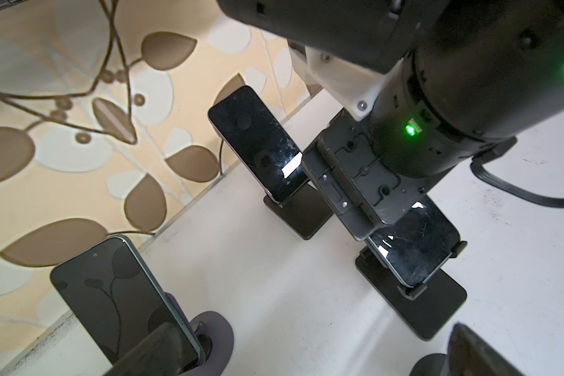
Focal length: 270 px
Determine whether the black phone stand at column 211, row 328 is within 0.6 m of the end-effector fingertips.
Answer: yes
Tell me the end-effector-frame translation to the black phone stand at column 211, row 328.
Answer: left: 0.130 m, down: 0.224 m and forward: 0.175 m
